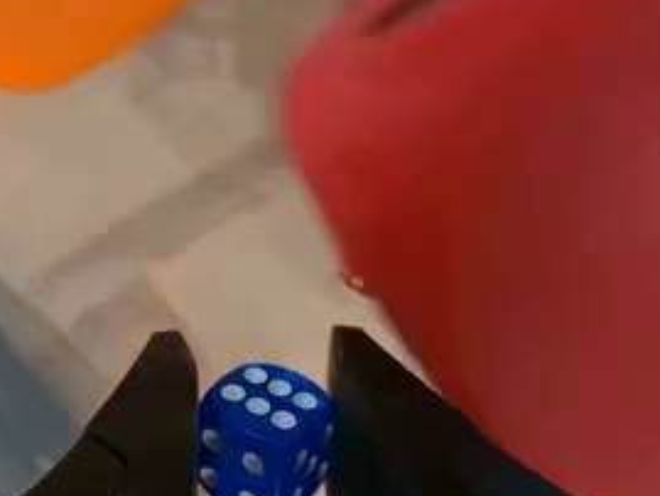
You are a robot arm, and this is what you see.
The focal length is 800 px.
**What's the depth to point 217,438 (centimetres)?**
The depth is 8.7cm.

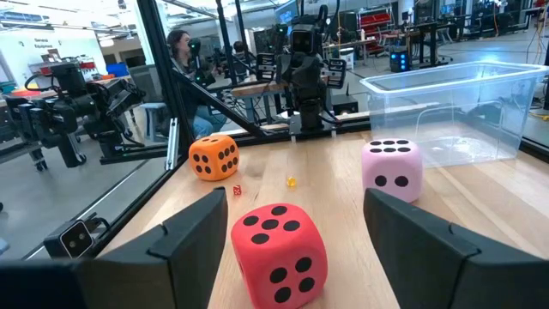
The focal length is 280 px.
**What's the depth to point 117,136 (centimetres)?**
The depth is 82.9cm.

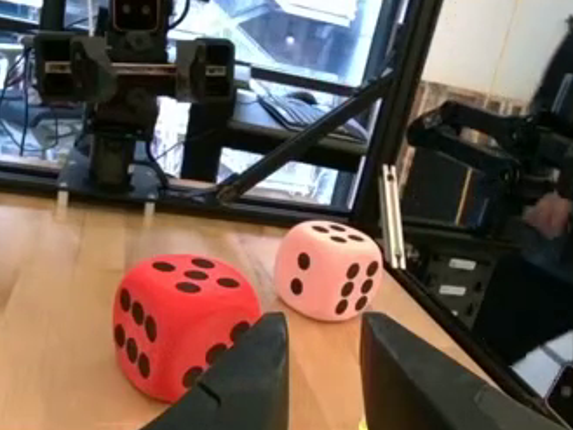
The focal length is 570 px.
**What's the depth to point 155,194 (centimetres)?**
The depth is 62.5cm.

